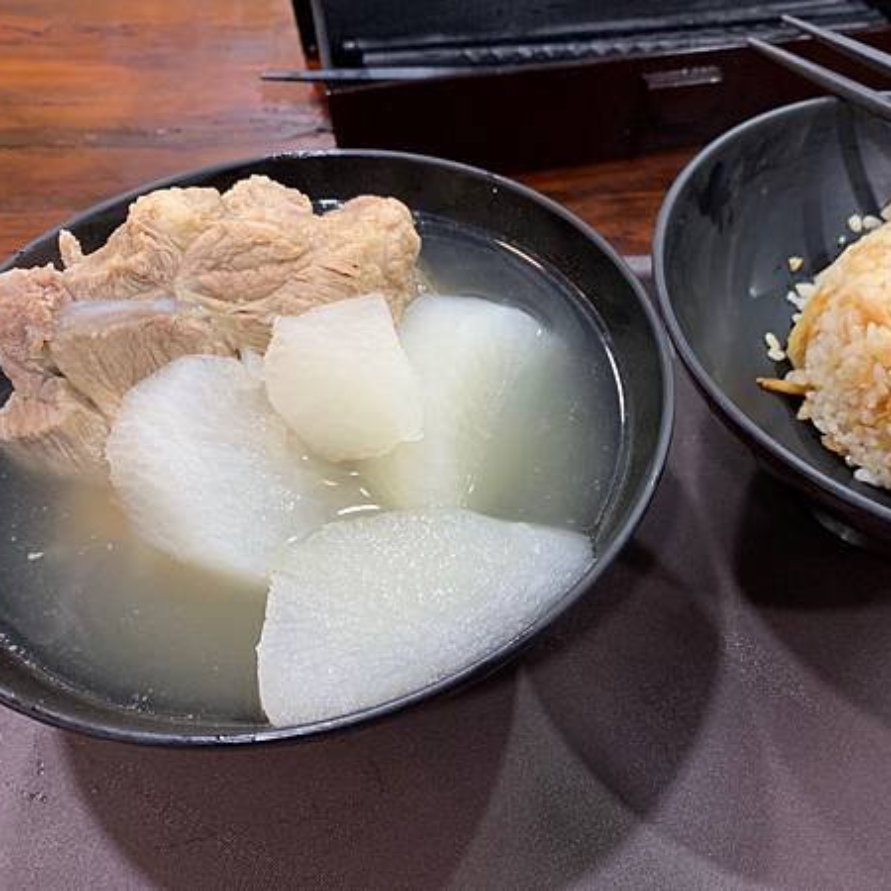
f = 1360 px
the white radish slice at (400, 604) long side ... 7.2 centimeters
measured depth of the boiled meat piece at (299, 266) ... 31.8 centimeters
camera depth of the white radish slice at (400, 604) ... 28.2 centimeters
